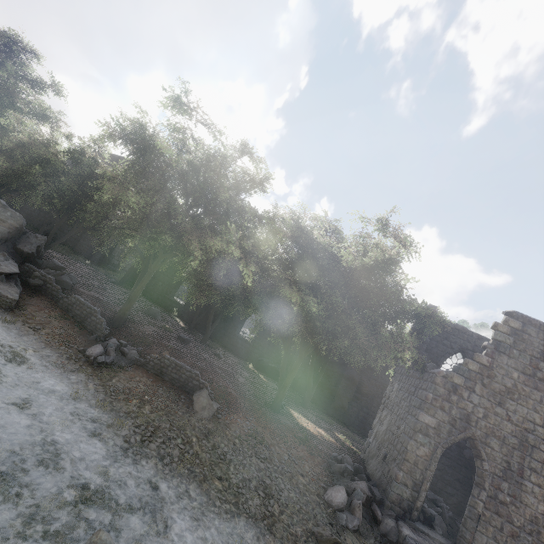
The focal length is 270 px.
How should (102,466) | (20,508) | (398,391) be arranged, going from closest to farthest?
(20,508)
(102,466)
(398,391)

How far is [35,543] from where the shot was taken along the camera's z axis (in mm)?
5215

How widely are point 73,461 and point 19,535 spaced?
5.93 ft

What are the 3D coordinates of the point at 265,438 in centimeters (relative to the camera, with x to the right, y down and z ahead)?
(-28, 728, 1192)

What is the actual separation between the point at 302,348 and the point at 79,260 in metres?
23.3

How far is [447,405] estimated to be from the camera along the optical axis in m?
11.5

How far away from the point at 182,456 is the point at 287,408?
950 cm

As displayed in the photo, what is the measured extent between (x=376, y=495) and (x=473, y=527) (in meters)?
3.48

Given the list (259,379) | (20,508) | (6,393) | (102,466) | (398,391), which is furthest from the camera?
(259,379)

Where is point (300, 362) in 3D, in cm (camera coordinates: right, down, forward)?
(160, 508, 1526)

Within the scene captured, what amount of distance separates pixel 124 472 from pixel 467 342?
741 inches

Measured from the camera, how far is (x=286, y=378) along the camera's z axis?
15.2 metres

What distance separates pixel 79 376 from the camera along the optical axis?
9883 millimetres

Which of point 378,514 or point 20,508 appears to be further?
point 378,514

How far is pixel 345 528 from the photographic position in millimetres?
9617

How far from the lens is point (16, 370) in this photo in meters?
8.84

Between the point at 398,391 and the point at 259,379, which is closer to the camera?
the point at 398,391

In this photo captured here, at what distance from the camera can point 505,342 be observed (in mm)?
11734

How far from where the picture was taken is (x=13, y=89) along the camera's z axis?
63.8 feet

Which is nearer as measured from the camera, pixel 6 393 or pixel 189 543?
pixel 189 543

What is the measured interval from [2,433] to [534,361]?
18371mm

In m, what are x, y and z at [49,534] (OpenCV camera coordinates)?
(-4.46, 5.26, 5.45)

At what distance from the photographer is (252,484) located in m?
9.24
